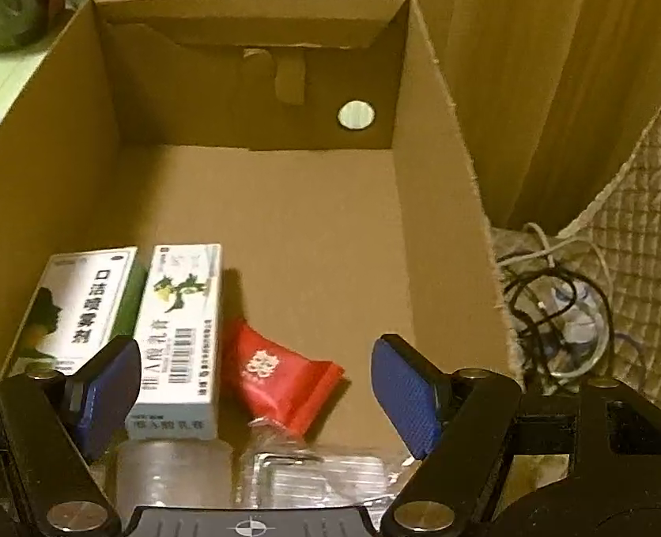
Q1. What's the depth to the surface at (353, 12), in cm? Digits only.
A1. 34.3

Q2. What's the depth to the surface at (576, 39), in cm? Digits only.
A2. 69.1

Q3. What's the depth to the surface at (361, 159), in cm? Digits only.
A3. 42.8

Q4. What's the depth to the surface at (526, 251), in cm? Digits only.
A4. 79.6

